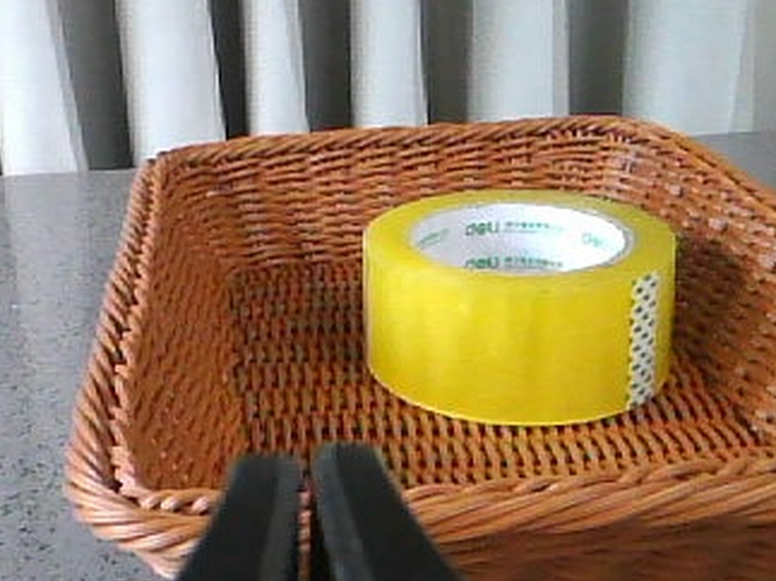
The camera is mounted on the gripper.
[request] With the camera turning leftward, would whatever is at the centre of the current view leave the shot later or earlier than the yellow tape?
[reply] later
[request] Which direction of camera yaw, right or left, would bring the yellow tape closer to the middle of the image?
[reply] right
